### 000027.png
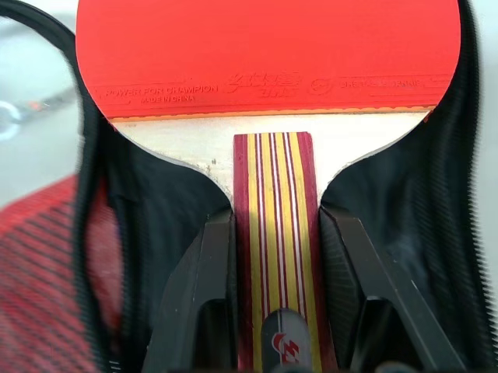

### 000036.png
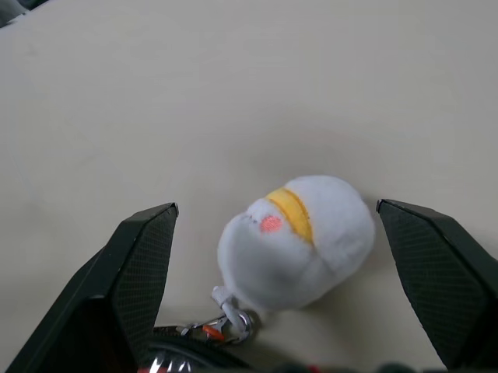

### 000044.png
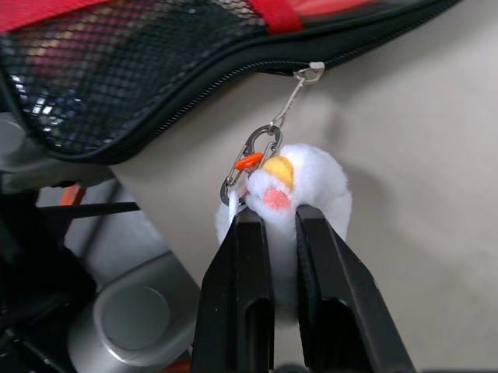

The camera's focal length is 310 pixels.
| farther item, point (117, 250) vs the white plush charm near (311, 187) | Point (117, 250). |
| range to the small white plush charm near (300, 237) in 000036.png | 123 mm. |
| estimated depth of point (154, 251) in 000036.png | 80 mm. |
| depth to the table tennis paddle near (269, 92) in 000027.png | 103 mm. |
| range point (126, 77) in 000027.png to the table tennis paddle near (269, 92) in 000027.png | 50 mm. |
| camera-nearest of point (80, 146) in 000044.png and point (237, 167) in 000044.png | Point (237, 167) in 000044.png. |
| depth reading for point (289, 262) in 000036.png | 123 mm. |
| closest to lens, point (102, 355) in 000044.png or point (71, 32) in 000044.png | Point (71, 32) in 000044.png. |
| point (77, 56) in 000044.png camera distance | 140 mm. |
